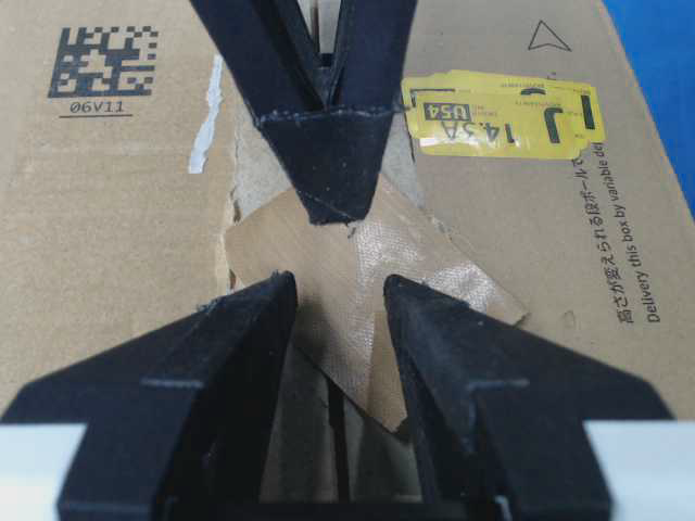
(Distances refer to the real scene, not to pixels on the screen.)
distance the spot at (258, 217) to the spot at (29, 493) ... 0.12 m.
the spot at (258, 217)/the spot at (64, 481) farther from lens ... The spot at (258, 217).
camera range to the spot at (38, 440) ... 0.07 m.
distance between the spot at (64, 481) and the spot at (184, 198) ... 0.13 m.
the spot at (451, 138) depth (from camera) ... 0.21 m.
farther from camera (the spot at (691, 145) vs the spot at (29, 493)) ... The spot at (691, 145).
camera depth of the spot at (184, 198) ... 0.19 m.
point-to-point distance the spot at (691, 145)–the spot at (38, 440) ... 0.36 m.
